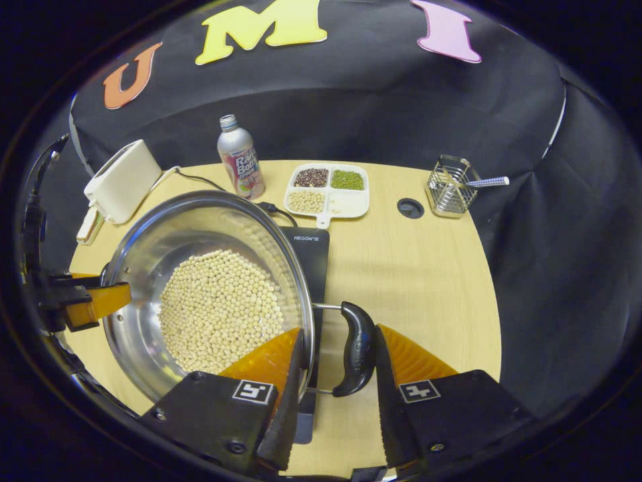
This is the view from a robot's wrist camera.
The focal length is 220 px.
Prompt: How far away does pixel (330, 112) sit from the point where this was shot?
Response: Roughly 45.2 cm

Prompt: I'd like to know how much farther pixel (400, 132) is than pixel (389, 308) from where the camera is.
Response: Roughly 20.0 cm

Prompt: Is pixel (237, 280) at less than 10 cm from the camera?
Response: No

